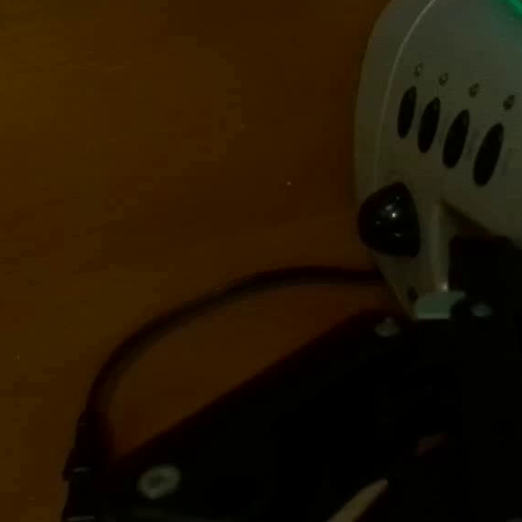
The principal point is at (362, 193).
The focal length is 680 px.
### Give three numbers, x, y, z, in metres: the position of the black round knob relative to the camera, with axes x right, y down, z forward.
(0.010, 0.008, 0.212)

